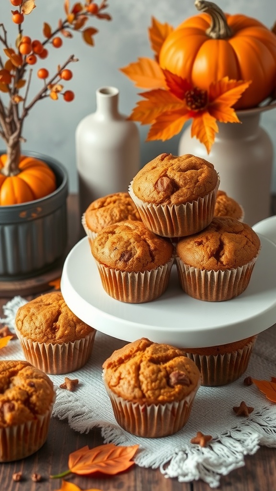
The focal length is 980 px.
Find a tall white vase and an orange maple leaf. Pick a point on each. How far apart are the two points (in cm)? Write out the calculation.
Tall white vase: at (106, 149), depth ≈ 99.0 cm
Orange maple leaf: at (100, 460), depth ≈ 72.1 cm
Offset across the image ≈ 25.4 cm
Depth offset = 99.0 − 72.1 = 26.9 cm
Total distance = √(offset across the image² + depth offset²) = √(25.4² + 26.9²) = 37.0 cm
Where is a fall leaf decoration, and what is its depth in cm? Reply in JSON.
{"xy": [179, 97], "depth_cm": 93.0}
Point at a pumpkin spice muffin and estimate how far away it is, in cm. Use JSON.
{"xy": [151, 388], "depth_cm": 71.4}
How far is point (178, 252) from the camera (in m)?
0.78
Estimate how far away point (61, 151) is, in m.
1.14
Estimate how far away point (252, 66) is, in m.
0.92
